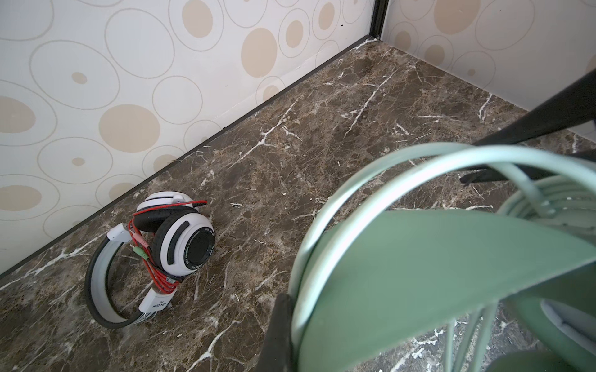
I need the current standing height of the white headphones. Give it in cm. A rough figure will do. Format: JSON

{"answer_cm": 10}

